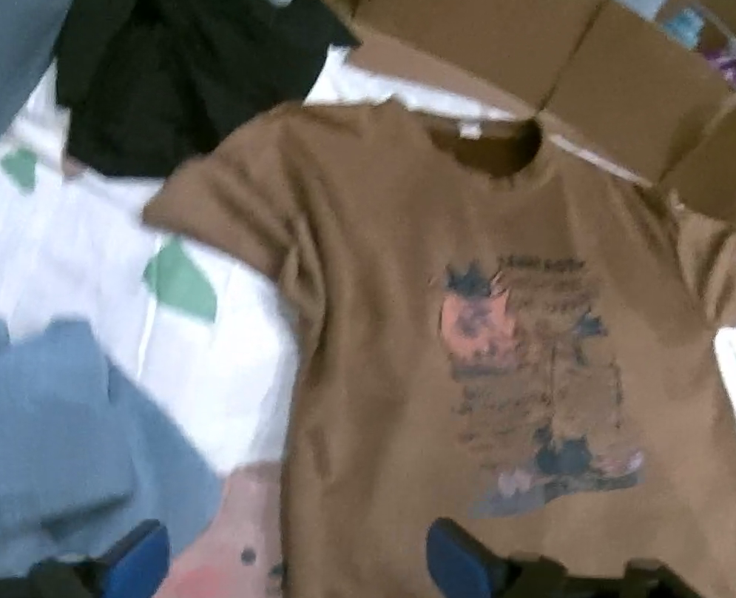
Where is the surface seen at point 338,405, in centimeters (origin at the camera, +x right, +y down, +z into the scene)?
(-2.3, 8.2, 42.4)

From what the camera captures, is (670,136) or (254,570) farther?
(670,136)

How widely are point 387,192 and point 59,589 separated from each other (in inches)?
19.82

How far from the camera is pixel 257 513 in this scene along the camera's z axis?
0.37 m

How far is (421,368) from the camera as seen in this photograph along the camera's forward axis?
0.46 metres

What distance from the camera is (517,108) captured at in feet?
2.52

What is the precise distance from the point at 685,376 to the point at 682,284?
0.14m

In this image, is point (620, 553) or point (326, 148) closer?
point (620, 553)

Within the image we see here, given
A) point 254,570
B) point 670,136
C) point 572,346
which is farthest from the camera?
point 670,136

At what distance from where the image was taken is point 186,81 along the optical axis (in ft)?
1.61

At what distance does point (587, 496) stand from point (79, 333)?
440 mm

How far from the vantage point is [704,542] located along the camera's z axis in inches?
18.49

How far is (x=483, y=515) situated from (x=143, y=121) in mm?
462

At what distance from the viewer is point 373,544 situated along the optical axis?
0.38 m

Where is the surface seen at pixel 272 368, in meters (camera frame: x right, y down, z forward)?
(-0.074, 0.054, 0.425)

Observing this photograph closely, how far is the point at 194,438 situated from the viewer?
377mm

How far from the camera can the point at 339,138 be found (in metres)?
0.56

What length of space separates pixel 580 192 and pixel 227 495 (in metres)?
0.54

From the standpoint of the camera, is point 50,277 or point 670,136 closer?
point 50,277

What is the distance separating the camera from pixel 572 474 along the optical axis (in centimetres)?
46.0

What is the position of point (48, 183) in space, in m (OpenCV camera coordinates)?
(-0.299, -0.123, 0.462)

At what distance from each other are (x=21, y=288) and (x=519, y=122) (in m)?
0.59

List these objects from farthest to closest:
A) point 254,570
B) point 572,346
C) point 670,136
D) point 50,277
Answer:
1. point 670,136
2. point 572,346
3. point 50,277
4. point 254,570
